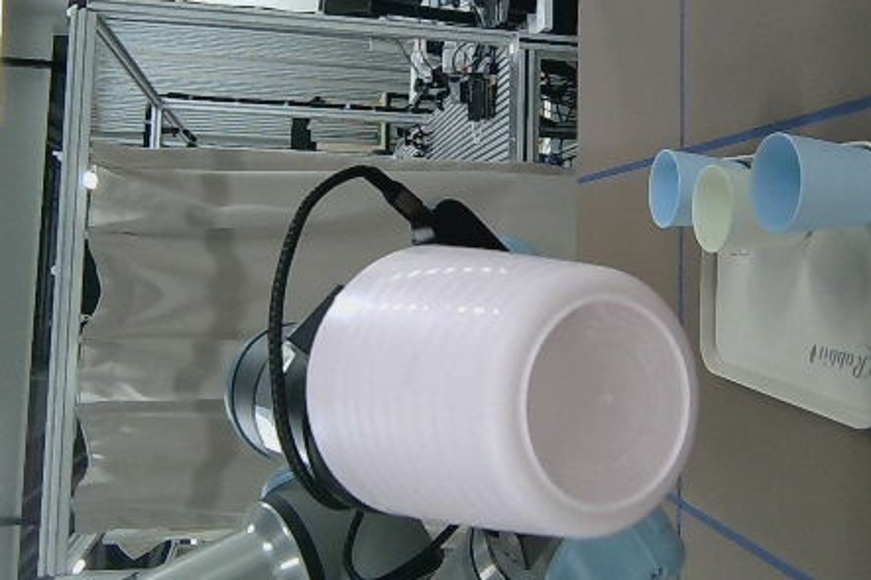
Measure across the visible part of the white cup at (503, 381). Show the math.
True span ~ 7.2 cm
Opposite edges: (484, 525), (520, 256)
Span in pixels = sqrt((520 - 484)**2 + (525 - 256)**2) = 271 px
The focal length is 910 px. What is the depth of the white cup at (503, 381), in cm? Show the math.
Distance = focal length * true span / span in pixels = 910 * 7.2 / 271 = 24.2 cm
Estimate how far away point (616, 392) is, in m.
0.240
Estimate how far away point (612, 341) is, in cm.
23.8
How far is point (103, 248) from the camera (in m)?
1.826
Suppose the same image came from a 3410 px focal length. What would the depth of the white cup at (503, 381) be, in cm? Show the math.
Distance = focal length * true span / span in pixels = 3410 * 7.2 / 271 = 90.6 cm
